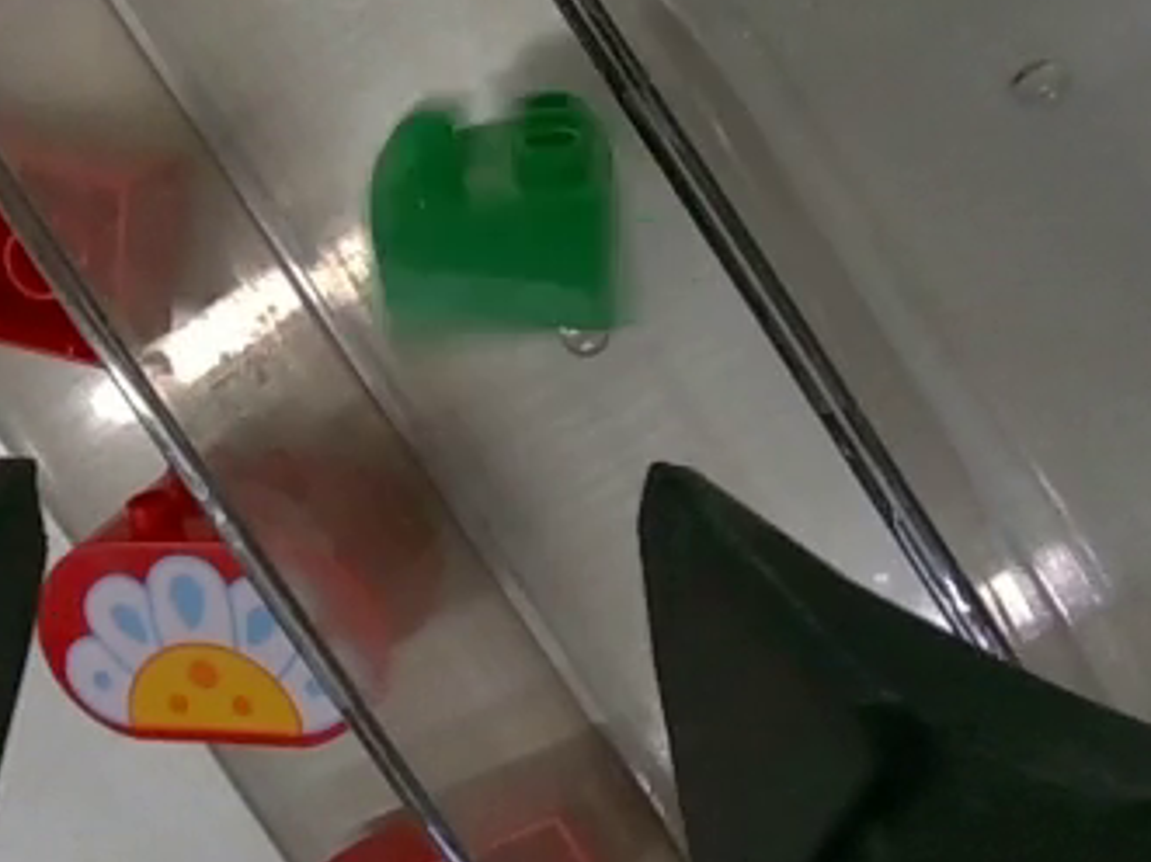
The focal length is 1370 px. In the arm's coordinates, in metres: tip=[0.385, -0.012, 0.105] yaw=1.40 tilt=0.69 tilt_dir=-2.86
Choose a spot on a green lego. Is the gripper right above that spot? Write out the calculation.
Green lego: pixel (492, 213)
Where the gripper would land: (509, 338)
Offset right in the picture ~ -0.002 m
Offset up in the picture ~ 0.020 m
Picture right, in the arm's axes = (cos(yaw), sin(yaw)) = (cos(1.40), sin(1.40)) = (0.170, 0.985)
Picture up, in the arm's axes = (-sin(yaw), cos(yaw)) = (-0.985, 0.170)
Move = offset right * picture right + offset up * picture up = -0.002 * (0.170, 0.985) + 0.020 * (-0.985, 0.170) = (-0.020, 0.001) m
Target = tip + move = (0.385, -0.012) + (-0.020, 0.001) = (0.365, -0.011) m
Length of the move = sqrt((-0.020)**2 + 0.001**2) = 0.02002 m
Lined up (within 0.02 m)? 0.02002 >= 0.02, so no
